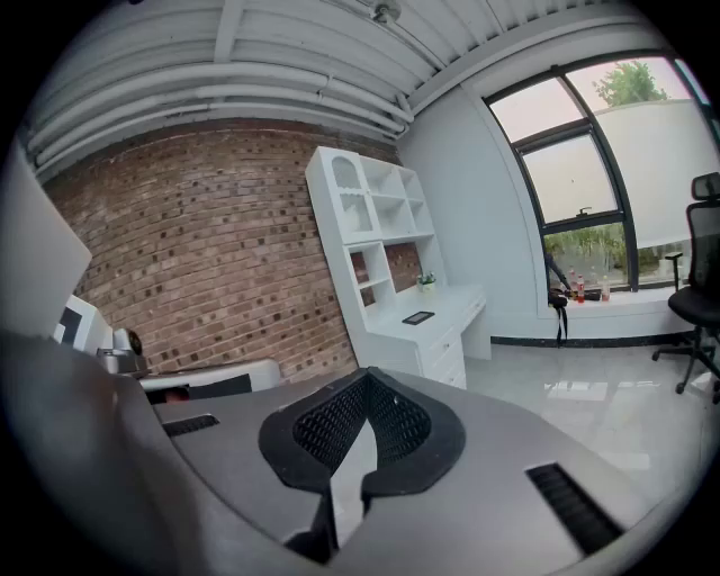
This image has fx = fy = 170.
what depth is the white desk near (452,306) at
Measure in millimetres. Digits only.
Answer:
951
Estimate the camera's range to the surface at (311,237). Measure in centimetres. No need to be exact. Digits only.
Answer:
111
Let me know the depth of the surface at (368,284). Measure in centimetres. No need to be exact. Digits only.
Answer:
100
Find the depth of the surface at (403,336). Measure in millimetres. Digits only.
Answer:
752
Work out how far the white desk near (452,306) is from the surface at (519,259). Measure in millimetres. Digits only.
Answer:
915
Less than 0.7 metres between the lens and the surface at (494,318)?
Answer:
no
